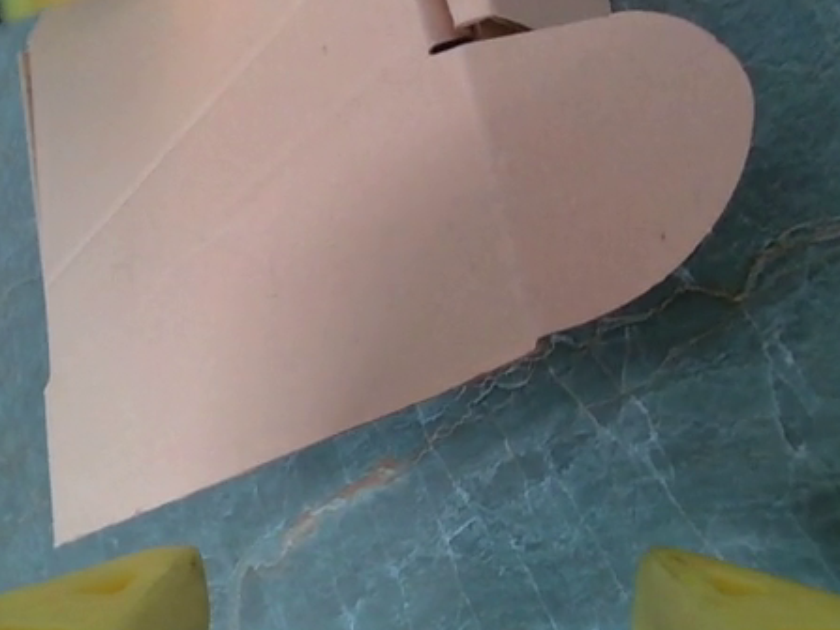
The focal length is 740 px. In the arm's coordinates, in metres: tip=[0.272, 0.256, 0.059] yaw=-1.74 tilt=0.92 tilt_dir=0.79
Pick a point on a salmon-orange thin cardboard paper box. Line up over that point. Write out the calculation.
Salmon-orange thin cardboard paper box: at (297, 220)
Spot straight below the gripper: (610, 518)
Offset right in the image: about -0.021 m
Offset up in the image: about 0.047 m
Image right, in the arm's axes = (cos(yaw), sin(yaw)) = (cos(-1.74), sin(-1.74)) = (-0.168, -0.986)
Image up, in the arm's axes = (-sin(yaw), cos(yaw)) = (0.986, -0.168)
Move = offset right * image right + offset up * image up = -0.021 * (-0.168, -0.986) + 0.047 * (0.986, -0.168) = (0.050, 0.013) m
Goal = tip + move = (0.272, 0.256) + (0.050, 0.013) = (0.322, 0.269) m
Length of the move = sqrt(0.050^2 + 0.013^2) = 0.052 m
Lined up before the move (within 0.02 m)? 0.052 >= 0.02, so no
